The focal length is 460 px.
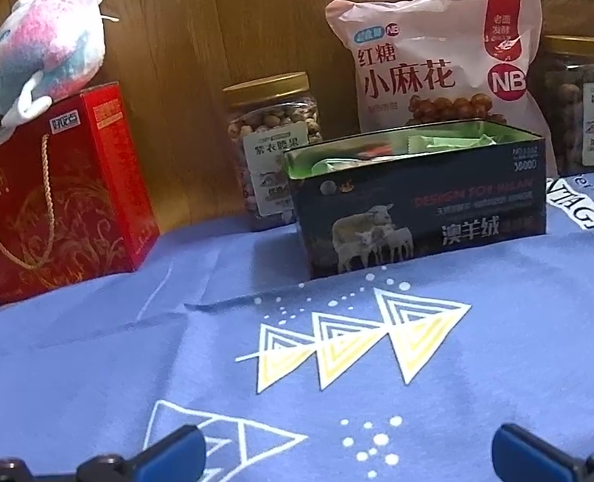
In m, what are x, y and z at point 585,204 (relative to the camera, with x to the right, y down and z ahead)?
(0.266, -0.045, 0.368)

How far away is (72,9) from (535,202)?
0.478 m

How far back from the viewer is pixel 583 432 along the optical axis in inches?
6.58

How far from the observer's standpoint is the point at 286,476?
190 mm

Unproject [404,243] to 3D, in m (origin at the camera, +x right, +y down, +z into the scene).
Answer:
(0.080, 0.001, 0.340)

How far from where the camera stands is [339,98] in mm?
530

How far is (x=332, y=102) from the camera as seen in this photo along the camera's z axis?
0.533 metres

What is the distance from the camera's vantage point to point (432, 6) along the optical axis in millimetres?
431

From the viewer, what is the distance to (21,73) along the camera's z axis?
0.365m

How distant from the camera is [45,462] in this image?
0.227 metres

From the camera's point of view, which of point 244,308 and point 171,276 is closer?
point 244,308

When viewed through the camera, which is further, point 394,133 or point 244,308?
point 394,133

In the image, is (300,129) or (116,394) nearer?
(116,394)

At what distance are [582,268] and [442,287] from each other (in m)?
0.106

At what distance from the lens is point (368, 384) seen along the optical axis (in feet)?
0.776

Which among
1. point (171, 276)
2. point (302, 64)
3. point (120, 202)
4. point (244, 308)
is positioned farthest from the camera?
point (302, 64)

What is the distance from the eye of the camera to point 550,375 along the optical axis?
0.678ft

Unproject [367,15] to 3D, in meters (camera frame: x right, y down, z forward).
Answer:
(0.068, -0.251, 0.457)

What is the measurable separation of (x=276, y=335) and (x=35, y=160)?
0.323 m

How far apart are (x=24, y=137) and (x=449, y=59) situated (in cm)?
44.2

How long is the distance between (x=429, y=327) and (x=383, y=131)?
23.5 cm

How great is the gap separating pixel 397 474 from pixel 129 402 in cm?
17.3

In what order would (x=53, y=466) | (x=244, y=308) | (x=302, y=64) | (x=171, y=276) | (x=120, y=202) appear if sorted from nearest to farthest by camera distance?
(x=53, y=466)
(x=244, y=308)
(x=171, y=276)
(x=120, y=202)
(x=302, y=64)
